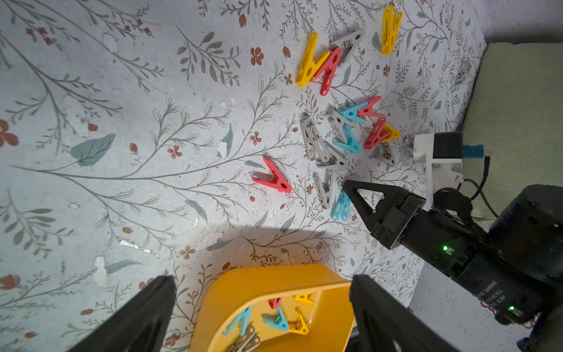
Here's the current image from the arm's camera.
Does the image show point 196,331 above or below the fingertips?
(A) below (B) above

(A)

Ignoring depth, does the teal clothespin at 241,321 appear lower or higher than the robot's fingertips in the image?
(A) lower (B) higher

(A)

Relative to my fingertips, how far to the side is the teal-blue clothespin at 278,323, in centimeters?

right: 1.7 centimeters

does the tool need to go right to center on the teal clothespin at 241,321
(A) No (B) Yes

(A)

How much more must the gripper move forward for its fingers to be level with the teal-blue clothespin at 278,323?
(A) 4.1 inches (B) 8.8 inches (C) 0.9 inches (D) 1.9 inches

(A)

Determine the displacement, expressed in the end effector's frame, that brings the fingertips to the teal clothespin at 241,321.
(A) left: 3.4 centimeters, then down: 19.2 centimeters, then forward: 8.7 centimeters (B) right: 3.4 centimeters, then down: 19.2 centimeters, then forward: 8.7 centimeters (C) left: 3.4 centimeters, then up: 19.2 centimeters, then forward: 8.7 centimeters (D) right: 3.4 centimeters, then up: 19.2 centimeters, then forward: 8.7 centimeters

(A)

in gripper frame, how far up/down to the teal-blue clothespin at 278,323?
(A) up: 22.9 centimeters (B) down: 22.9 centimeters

(B)

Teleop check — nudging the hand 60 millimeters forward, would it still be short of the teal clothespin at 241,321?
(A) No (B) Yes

(B)

